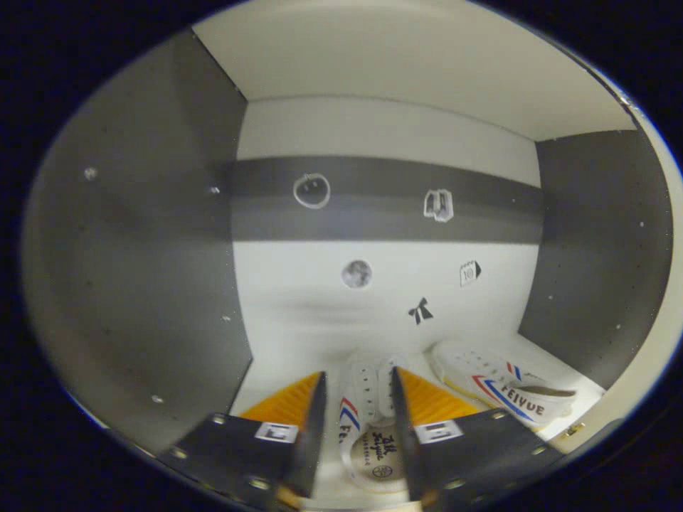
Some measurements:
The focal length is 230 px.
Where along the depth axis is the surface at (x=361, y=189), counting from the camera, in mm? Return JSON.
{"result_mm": 255}
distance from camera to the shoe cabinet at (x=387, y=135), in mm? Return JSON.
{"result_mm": 238}
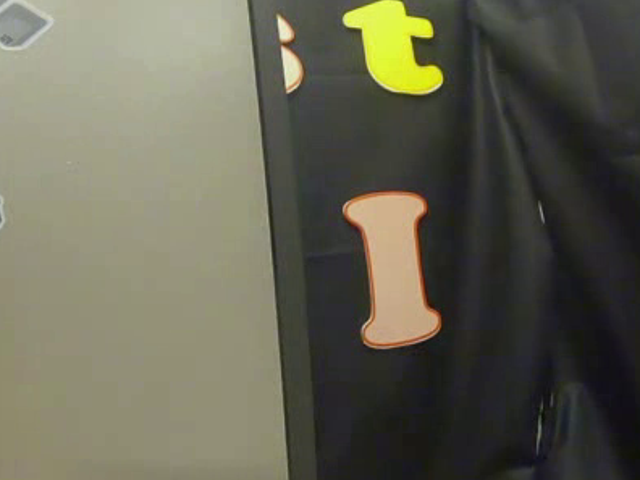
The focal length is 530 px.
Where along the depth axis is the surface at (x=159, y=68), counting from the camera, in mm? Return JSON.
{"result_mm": 254}
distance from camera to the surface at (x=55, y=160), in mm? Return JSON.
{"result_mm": 227}
